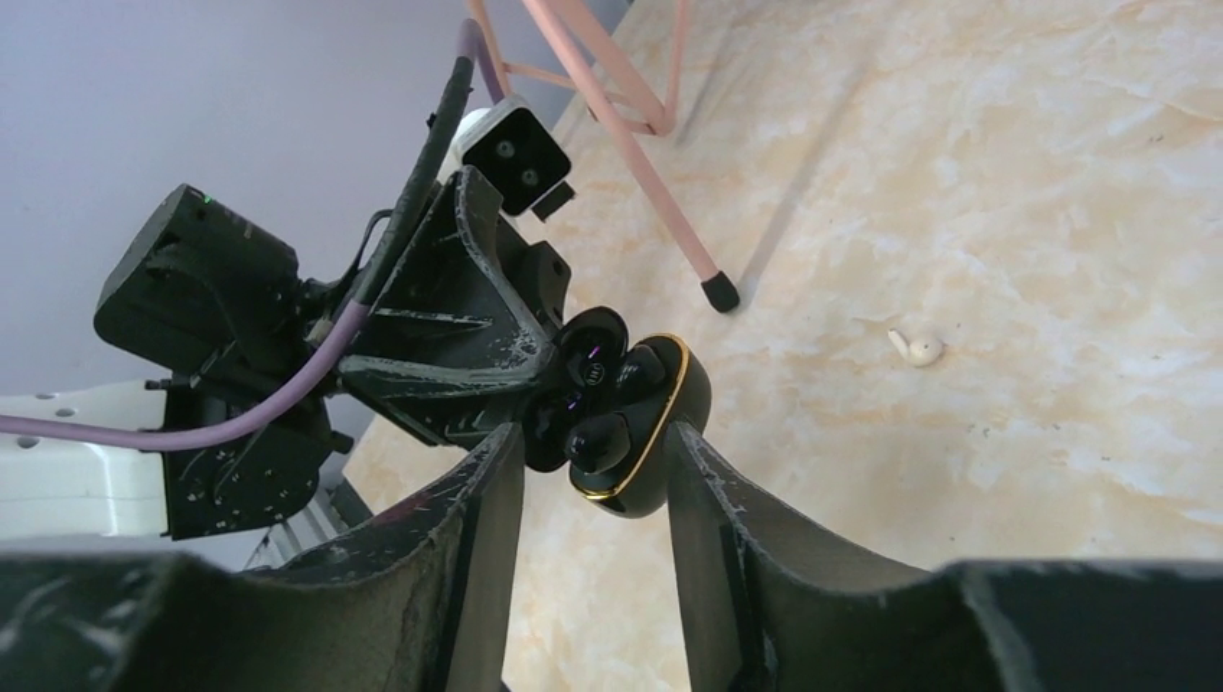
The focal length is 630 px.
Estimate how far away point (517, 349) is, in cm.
18.5
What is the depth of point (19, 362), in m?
0.516
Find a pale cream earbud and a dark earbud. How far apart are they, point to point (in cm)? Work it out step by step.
Pale cream earbud: at (923, 349), depth ≈ 32.6 cm
Dark earbud: at (596, 443), depth ≈ 16.4 cm
Difference in the image plane ≈ 17.0 cm
Depth difference = 32.6 − 16.4 = 16.2 cm
Straight-line distance = √(difference in the image plane² + depth difference²) = √(17.0² + 16.2²) = 23.5 cm
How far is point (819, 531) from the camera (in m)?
0.086
